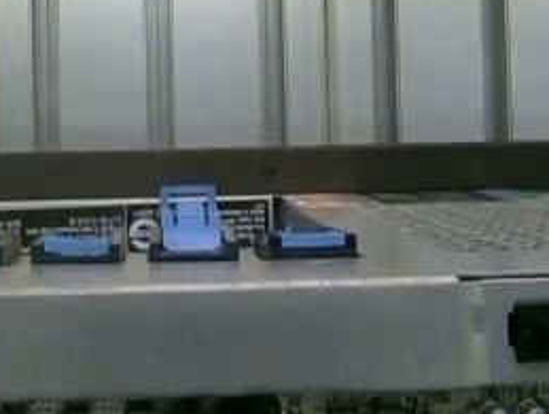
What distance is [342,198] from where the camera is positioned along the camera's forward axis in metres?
0.270

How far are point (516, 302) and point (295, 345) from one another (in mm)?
34

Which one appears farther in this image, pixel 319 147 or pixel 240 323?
pixel 319 147

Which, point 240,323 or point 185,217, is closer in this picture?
point 240,323

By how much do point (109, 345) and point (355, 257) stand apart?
0.154 ft

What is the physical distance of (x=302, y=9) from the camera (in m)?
0.293

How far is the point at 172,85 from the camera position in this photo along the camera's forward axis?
288 millimetres

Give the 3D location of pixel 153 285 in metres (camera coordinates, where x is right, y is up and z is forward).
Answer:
(-0.018, -0.011, 0.123)

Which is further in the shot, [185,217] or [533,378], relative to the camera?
[185,217]

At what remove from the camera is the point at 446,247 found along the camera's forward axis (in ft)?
0.531

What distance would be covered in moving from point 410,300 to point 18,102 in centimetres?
19.2

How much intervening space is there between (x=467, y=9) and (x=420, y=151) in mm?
57

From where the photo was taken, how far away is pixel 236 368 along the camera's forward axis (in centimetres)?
12.5

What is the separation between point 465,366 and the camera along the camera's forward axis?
0.428 feet

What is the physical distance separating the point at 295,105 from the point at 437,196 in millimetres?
58

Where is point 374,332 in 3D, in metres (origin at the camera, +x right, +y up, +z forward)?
(0.014, -0.018, 0.128)

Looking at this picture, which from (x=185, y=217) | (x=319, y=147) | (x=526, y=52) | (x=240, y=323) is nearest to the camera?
(x=240, y=323)

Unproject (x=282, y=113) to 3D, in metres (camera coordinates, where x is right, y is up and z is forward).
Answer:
(0.003, 0.033, 0.294)

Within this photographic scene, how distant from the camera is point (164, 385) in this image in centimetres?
12.4

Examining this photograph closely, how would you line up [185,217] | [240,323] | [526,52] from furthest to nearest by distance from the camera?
[526,52]
[185,217]
[240,323]

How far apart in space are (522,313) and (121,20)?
7.64 inches

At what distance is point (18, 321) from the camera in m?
0.120

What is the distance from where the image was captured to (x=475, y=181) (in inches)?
11.38
